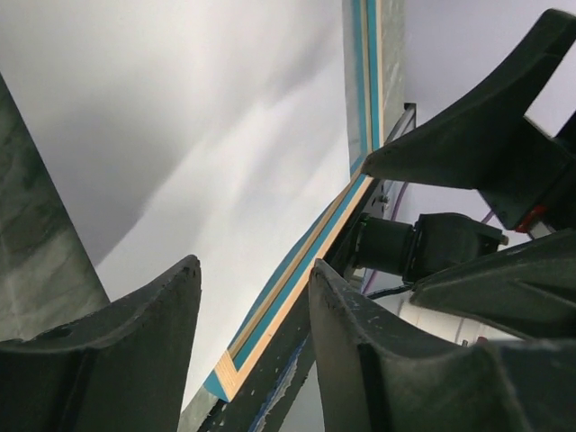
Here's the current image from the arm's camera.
In camera coordinates, the surface at (302, 101) has a depth of 319 millimetres.
The depth gap between the surface at (379, 59) and the farther surface at (397, 107) is 150 millimetres.
The real-world distance between the surface at (238, 160) and the surface at (411, 127) is approximately 492 millimetres.
The camera is separated from the surface at (130, 203) by 186 millimetres.
Seen from the camera, of the surface at (50, 48) and the surface at (411, 127) the further one is the surface at (411, 127).
The distance from the camera to the surface at (238, 160) is 257 millimetres.
